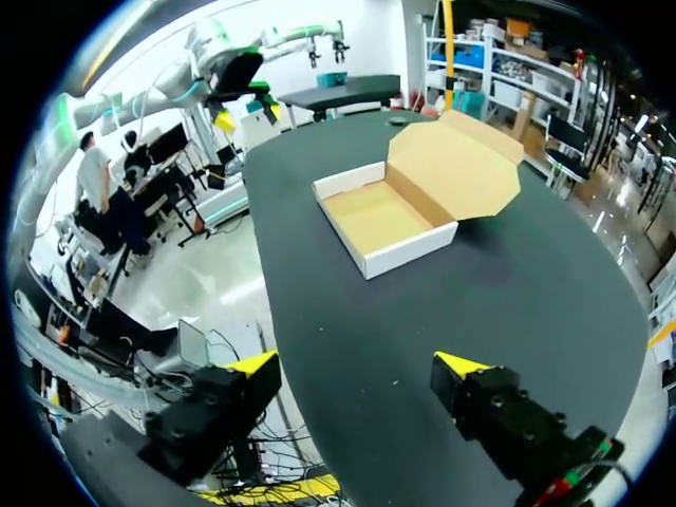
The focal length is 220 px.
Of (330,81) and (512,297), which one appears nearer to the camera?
(512,297)

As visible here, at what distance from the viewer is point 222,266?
4.461 ft

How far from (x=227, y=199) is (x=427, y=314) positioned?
67.19 inches

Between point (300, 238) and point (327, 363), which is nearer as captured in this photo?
point (327, 363)

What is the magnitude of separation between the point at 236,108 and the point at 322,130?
2463mm

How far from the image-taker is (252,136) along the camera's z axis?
2264mm

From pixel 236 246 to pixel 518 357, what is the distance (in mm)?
1673

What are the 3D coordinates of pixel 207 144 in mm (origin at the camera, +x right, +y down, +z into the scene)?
(-1187, -1036, 1292)

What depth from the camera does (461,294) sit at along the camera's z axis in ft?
0.834

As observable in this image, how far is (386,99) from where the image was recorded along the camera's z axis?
3.905 feet

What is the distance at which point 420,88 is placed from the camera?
2.514m

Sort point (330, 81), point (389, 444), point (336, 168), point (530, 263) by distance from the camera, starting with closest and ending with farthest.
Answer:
1. point (389, 444)
2. point (530, 263)
3. point (336, 168)
4. point (330, 81)

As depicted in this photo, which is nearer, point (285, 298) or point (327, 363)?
point (327, 363)

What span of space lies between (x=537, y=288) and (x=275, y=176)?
57.4 centimetres

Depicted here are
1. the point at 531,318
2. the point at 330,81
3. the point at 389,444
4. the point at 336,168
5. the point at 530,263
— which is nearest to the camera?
the point at 389,444

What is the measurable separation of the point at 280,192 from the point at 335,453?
17.97 inches

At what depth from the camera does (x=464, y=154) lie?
28.4cm

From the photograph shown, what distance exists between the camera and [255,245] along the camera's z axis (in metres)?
1.438

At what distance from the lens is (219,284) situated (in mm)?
1269

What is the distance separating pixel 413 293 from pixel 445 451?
0.627 ft

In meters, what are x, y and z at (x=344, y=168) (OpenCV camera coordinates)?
(-0.019, -0.228, 0.455)

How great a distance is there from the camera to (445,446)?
0.156 metres

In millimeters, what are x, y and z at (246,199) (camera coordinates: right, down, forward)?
(-837, -567, 1532)
